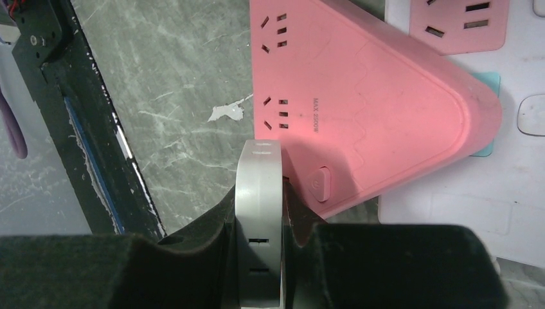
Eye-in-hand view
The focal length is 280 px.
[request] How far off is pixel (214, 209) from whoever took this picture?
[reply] 0.104 m
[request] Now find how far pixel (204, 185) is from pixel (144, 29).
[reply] 0.141 m
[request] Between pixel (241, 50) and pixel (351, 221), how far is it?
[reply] 0.139 m
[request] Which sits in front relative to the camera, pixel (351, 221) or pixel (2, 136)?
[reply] Pixel (351, 221)
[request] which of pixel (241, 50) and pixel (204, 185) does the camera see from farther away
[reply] Pixel (204, 185)
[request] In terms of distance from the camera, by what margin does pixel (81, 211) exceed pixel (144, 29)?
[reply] 0.092 m
